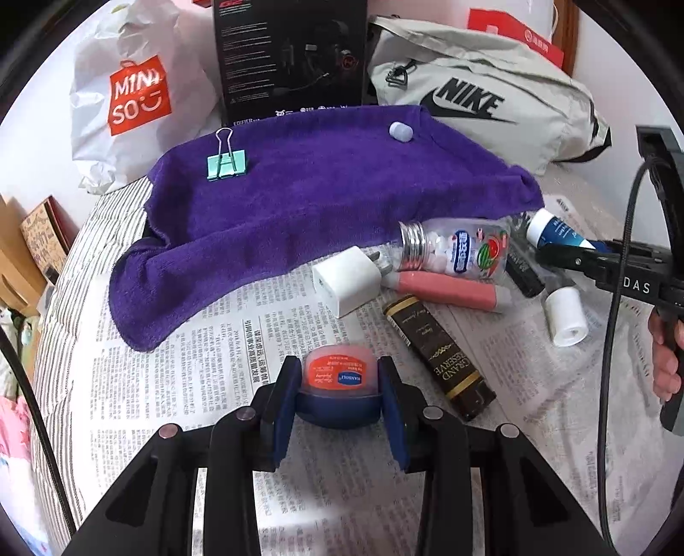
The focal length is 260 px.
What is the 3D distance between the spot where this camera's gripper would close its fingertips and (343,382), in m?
0.03

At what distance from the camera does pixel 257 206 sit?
20.2 cm

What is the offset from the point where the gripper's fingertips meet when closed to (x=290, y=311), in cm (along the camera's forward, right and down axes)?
(2.2, -2.8, -2.6)

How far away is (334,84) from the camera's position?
0.30 m

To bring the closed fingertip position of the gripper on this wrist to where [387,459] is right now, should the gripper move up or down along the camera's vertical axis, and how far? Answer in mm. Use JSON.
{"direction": "down", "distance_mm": 40}

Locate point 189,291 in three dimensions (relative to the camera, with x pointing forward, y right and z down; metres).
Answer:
(0.145, -0.092, -0.004)

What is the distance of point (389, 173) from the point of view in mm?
232

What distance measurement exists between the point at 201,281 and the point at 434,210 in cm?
16.7

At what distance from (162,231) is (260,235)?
0.08 m

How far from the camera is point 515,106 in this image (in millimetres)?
222

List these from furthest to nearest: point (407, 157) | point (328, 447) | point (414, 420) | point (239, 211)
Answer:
point (407, 157)
point (239, 211)
point (328, 447)
point (414, 420)

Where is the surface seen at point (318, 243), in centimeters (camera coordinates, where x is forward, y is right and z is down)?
(16.3, -1.2, -3.4)

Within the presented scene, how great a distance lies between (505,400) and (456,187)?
0.15m

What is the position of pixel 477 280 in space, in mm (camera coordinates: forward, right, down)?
(163, 96, -12)

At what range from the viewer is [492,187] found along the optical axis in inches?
7.16

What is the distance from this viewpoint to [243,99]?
28.1 cm

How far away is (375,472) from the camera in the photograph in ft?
0.33

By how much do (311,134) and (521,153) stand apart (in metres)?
0.30

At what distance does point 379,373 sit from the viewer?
0.11 metres

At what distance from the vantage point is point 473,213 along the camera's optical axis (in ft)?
0.63

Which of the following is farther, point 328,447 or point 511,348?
point 511,348

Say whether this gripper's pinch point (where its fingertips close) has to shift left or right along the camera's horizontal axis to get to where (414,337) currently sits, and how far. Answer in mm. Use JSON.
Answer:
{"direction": "right", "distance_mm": 40}

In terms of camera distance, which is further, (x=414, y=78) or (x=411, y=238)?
(x=414, y=78)

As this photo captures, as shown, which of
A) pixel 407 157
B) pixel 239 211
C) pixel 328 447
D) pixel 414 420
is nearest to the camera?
pixel 414 420

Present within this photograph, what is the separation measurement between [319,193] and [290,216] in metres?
0.08

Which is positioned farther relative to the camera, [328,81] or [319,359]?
[328,81]

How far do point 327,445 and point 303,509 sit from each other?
34 millimetres
